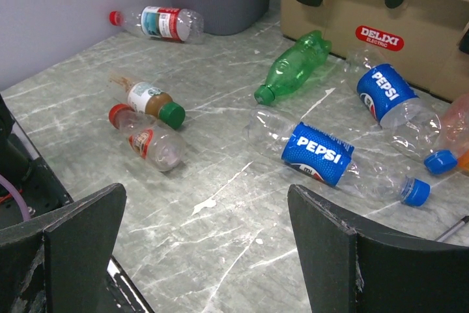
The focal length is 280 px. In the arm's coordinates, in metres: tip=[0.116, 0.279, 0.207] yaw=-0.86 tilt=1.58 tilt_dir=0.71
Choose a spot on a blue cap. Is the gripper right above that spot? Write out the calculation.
Blue cap: at (441, 161)
Going straight down, the gripper lands at: (236, 293)
Error right in the image ≈ 0.255 m
Error up in the image ≈ 0.133 m
Image right, in the arm's axes = (cos(yaw), sin(yaw)) = (cos(-0.86), sin(-0.86)) = (0.652, -0.758)
Image up, in the arm's axes = (-sin(yaw), cos(yaw)) = (0.758, 0.652)
Move = error right × image right + error up × image up = 0.255 × (0.652, -0.758) + 0.133 × (0.758, 0.652) = (0.267, -0.107) m
Target = tip + move = (0.116, 0.279) + (0.267, -0.107) = (0.383, 0.172) m
Distance to move = √(0.267² + (-0.107)²) = 0.288 m
Lined up (within 0.02 m)? 0.288 ≥ 0.02, so no
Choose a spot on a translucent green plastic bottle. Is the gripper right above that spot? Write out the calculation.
Translucent green plastic bottle: at (296, 64)
Going straight down, the gripper lands at: (236, 293)
Error right in the image ≈ 0.112 m
Error up in the image ≈ 0.322 m
Image right, in the arm's axes = (cos(yaw), sin(yaw)) = (cos(-0.86), sin(-0.86)) = (0.652, -0.758)
Image up, in the arm's axes = (-sin(yaw), cos(yaw)) = (0.758, 0.652)
Move = error right × image right + error up × image up = 0.112 × (0.652, -0.758) + 0.322 × (0.758, 0.652) = (0.317, 0.125) m
Target = tip + move = (0.116, 0.279) + (0.317, 0.125) = (0.433, 0.404) m
Distance to move = √(0.317² + 0.125²) = 0.341 m
Lined up (within 0.02 m)? 0.341 ≥ 0.02, so no
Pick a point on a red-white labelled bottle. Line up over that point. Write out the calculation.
Red-white labelled bottle: at (156, 141)
Going straight down, the gripper lands at: (236, 293)
Error right in the image ≈ -0.092 m
Error up in the image ≈ 0.165 m
Image right, in the arm's axes = (cos(yaw), sin(yaw)) = (cos(-0.86), sin(-0.86)) = (0.652, -0.758)
Image up, in the arm's axes = (-sin(yaw), cos(yaw)) = (0.758, 0.652)
Move = error right × image right + error up × image up = -0.092 × (0.652, -0.758) + 0.165 × (0.758, 0.652) = (0.065, 0.177) m
Target = tip + move = (0.116, 0.279) + (0.065, 0.177) = (0.181, 0.456) m
Distance to move = √(0.065² + 0.177²) = 0.189 m
Lined up before the move (within 0.02 m)? 0.189 ≥ 0.02, so no
